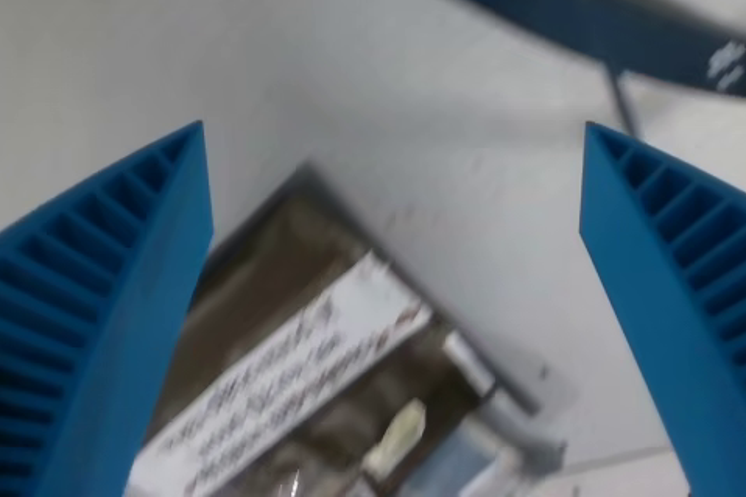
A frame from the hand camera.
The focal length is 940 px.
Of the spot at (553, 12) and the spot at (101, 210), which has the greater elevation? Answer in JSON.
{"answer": "spot at (101, 210)"}
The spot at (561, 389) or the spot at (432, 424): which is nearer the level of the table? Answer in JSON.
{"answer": "spot at (561, 389)"}
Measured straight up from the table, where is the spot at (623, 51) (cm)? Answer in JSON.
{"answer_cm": 1.8}
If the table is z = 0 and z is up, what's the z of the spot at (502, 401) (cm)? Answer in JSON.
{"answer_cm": 1.6}
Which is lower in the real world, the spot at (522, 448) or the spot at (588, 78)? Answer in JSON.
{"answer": "spot at (588, 78)"}
